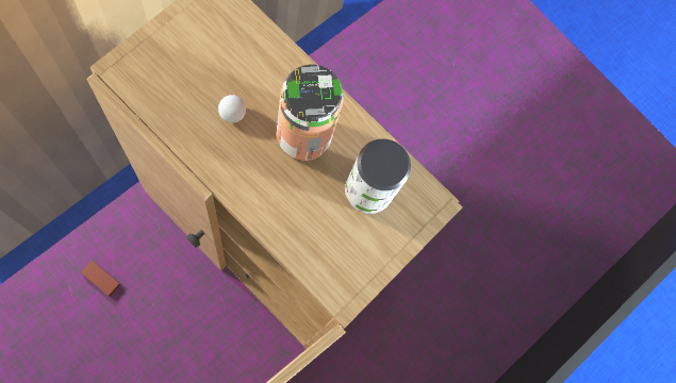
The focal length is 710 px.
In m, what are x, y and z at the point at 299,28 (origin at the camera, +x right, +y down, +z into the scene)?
(-0.134, -0.572, 2.482)

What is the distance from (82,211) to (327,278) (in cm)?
160.6

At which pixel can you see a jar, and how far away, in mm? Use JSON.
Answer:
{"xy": [309, 112], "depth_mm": 828}

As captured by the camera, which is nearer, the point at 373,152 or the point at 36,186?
the point at 373,152

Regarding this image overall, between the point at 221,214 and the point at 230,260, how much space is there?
372 millimetres

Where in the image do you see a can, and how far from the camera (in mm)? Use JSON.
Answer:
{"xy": [377, 176], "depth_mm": 850}

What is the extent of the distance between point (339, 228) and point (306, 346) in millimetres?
548

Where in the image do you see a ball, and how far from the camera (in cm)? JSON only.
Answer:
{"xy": [232, 109], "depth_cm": 94.3}

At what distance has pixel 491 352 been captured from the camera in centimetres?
151.3

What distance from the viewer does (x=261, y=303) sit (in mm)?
1484

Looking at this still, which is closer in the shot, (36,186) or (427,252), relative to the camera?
(427,252)

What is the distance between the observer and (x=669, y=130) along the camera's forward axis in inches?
104.30

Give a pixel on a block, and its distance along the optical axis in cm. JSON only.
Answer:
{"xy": [100, 278], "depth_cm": 144.1}

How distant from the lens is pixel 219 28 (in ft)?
3.320

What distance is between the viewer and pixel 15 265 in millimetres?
2239

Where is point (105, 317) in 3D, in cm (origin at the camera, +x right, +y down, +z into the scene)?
(-47.2, 25.7, 143.9)

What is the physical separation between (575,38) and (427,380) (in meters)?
1.723

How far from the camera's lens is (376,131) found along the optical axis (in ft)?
3.271

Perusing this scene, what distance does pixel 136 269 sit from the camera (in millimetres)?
1472

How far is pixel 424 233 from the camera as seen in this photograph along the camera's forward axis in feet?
3.163

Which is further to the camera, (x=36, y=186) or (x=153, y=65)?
(x=36, y=186)
